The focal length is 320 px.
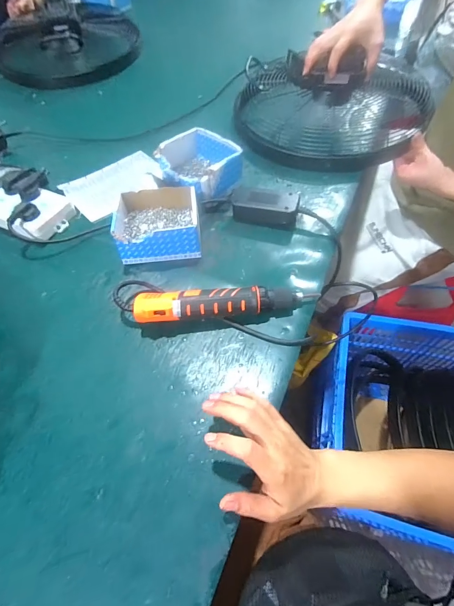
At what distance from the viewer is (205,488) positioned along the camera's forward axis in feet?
1.185

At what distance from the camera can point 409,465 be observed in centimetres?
36.1

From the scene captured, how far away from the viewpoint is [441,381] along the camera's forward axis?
32.97 inches

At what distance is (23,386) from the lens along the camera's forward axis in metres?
0.447

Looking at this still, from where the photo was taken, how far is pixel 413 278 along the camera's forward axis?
2.779ft

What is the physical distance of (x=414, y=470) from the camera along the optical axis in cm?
35.6

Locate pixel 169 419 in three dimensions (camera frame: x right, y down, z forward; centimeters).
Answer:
(-7.3, 14.8, 40.5)

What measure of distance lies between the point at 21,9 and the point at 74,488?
144.2 cm

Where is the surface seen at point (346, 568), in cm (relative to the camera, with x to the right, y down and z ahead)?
(15.0, 33.3, 39.8)

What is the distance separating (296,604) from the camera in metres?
0.385

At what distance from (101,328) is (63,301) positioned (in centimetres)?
8.7

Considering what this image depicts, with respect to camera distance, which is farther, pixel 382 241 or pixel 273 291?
pixel 382 241

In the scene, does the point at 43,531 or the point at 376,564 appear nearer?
the point at 43,531

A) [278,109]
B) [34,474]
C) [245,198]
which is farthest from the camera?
[278,109]

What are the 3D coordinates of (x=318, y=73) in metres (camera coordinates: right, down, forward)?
(0.198, -0.499, 0.690)

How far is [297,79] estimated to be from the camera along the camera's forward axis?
704mm

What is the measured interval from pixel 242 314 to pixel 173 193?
0.270 m

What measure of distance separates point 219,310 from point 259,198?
0.782 ft

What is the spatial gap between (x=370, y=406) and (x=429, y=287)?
58.2cm

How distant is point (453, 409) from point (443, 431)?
0.201 feet

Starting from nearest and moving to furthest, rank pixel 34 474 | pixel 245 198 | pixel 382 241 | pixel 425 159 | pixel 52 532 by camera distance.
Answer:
1. pixel 52 532
2. pixel 34 474
3. pixel 245 198
4. pixel 425 159
5. pixel 382 241

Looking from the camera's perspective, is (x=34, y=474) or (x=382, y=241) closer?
(x=34, y=474)

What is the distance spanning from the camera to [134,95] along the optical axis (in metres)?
0.978
